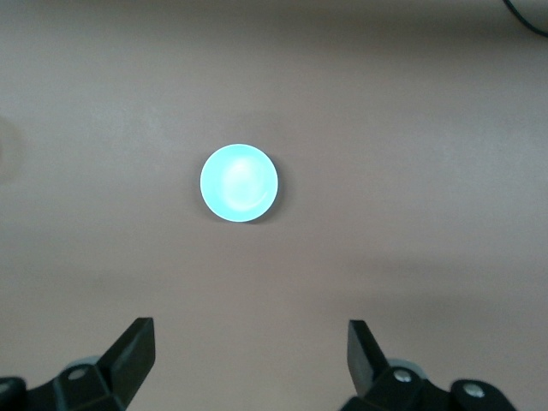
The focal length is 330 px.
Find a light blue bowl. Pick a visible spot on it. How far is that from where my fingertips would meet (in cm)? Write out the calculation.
Where the fingertips would meet: at (254, 327), depth ≈ 16.4 cm
Light blue bowl: at (238, 179), depth ≈ 55.0 cm
Ahead = object depth − fingertip depth = 55.0 − 16.4 = 38.6 cm
Right of the fingertips ≈ -5.2 cm
Down from the fingertips ≈ -10.5 cm
Distance = √(ahead² + right² + down²) = √(38.6² + (-5.2)² + (-10.5)²) = 40.3 cm
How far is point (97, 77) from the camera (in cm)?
54.5
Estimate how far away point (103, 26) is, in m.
0.54
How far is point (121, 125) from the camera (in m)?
0.55
